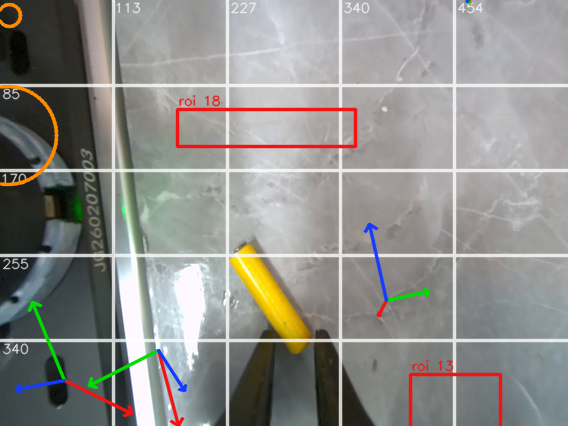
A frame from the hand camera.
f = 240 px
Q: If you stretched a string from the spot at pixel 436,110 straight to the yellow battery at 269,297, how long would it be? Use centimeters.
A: 11.2
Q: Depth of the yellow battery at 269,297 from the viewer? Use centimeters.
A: 9.6
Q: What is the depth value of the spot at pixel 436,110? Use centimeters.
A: 11.1
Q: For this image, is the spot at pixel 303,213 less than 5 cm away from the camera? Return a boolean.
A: False
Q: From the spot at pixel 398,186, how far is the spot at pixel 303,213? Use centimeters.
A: 4.6
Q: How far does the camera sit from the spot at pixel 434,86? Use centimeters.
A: 11.2
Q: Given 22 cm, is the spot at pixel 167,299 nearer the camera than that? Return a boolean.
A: True
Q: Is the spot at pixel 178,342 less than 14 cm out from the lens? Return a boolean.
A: True
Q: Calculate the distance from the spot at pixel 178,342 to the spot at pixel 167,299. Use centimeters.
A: 1.7
